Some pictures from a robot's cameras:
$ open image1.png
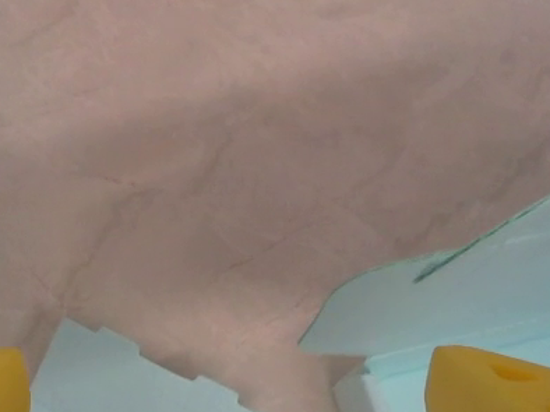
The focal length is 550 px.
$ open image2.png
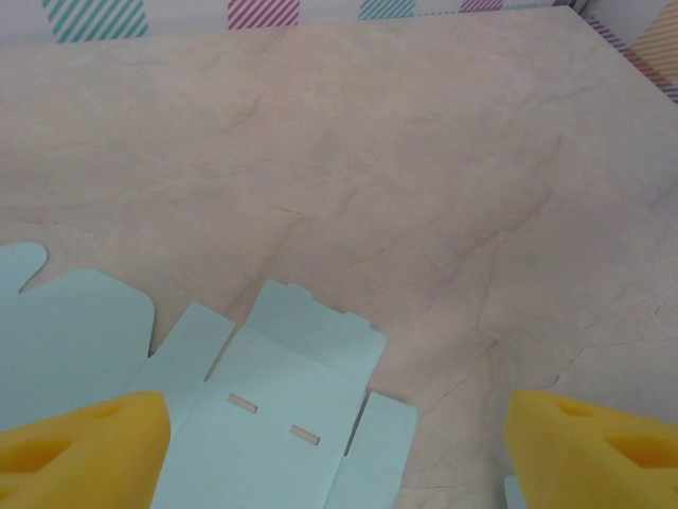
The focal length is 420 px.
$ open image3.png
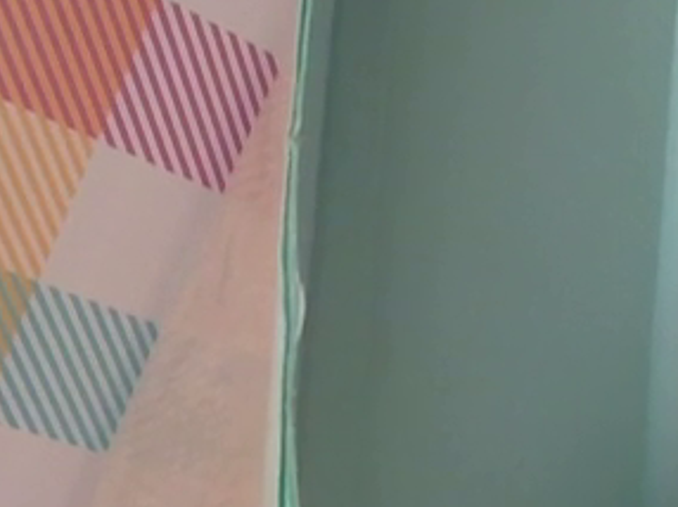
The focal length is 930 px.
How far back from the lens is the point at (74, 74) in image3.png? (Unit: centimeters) 50.5 cm
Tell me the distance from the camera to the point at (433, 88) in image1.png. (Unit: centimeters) 35.3 cm
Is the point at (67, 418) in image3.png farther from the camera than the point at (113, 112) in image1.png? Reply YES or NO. YES
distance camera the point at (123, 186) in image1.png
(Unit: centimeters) 27.7 cm
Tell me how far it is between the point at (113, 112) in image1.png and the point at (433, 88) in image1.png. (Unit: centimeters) 19.9 cm
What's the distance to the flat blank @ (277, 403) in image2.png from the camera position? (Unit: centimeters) 27.4 cm
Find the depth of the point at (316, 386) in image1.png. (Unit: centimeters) 25.8 cm
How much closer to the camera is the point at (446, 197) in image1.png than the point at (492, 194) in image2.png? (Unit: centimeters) 9.5 cm
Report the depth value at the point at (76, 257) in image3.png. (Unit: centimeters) 52.7 cm
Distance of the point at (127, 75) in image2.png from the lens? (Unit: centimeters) 40.0 cm
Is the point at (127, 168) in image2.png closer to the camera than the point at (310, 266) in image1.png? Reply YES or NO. NO
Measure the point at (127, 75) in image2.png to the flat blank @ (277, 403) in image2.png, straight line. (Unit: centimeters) 34.0 cm
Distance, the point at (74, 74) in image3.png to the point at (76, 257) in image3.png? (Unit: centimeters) 10.3 cm
